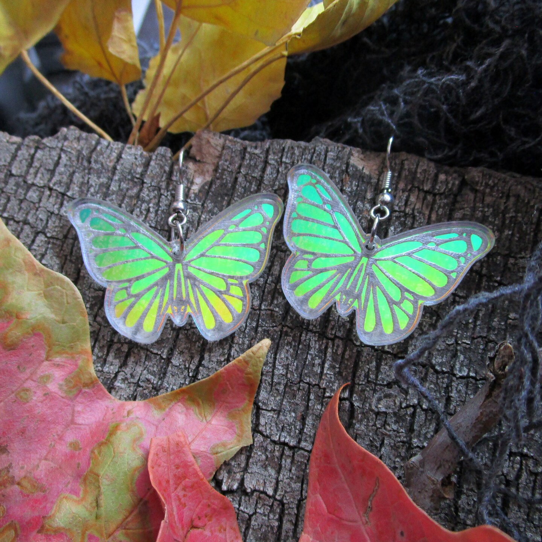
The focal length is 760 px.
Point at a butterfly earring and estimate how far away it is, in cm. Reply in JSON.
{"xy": [177, 265], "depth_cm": 16.4}
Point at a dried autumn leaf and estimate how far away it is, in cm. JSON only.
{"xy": [209, 69], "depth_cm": 17.8}
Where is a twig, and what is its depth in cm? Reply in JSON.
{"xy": [466, 428], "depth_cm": 14.0}
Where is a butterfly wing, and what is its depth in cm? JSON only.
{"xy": [320, 244], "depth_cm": 16.3}
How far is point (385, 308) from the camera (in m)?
0.157
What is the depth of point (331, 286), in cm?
16.0
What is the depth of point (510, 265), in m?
0.160
